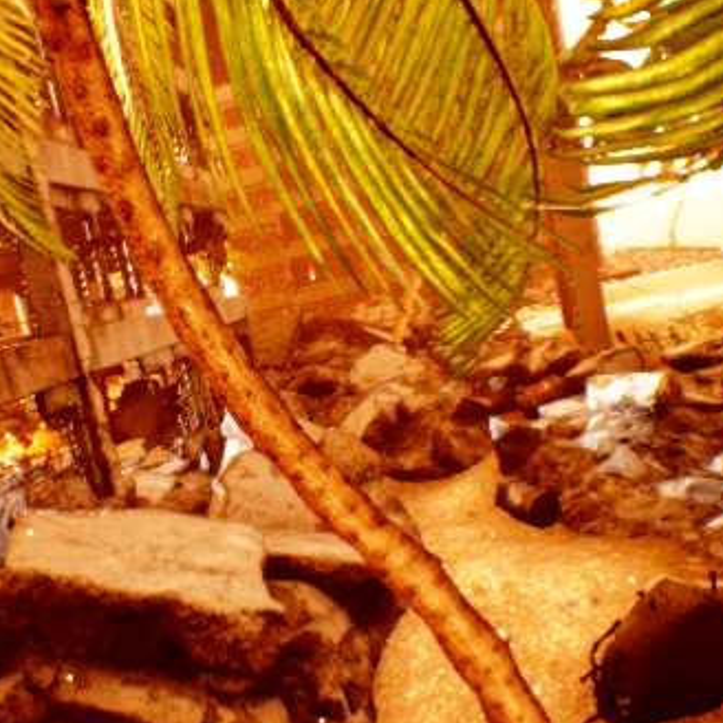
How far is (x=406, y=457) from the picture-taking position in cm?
1387

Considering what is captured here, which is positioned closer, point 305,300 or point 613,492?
point 613,492

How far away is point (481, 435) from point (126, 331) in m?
7.04

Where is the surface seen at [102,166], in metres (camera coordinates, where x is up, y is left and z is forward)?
(0.88, 1.18, 3.04)

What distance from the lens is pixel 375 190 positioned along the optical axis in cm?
105

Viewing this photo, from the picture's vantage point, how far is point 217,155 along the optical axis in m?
50.5

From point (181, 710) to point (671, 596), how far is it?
4.07m

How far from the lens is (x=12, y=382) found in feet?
27.3

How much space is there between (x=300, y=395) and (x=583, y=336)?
17.7 m

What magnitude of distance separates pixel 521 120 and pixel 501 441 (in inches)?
384

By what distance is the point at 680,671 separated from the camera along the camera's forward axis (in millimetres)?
6033

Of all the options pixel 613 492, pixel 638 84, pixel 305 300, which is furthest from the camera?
pixel 305 300

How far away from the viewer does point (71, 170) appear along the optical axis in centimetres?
1096

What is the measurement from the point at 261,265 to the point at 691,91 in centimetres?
5109

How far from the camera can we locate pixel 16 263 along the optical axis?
64.6 ft

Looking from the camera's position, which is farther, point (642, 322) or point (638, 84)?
point (642, 322)

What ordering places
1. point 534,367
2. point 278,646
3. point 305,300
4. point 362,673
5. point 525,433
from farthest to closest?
point 305,300
point 534,367
point 525,433
point 362,673
point 278,646

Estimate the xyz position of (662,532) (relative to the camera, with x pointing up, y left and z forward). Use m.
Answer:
(-2.18, -3.67, 9.82)

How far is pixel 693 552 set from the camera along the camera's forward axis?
9292mm

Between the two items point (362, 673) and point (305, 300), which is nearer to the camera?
point (362, 673)

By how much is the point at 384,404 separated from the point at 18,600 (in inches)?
380

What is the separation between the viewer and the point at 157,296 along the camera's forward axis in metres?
3.28

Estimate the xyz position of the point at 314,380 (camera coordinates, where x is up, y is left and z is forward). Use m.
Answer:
(-0.49, 1.36, 18.33)
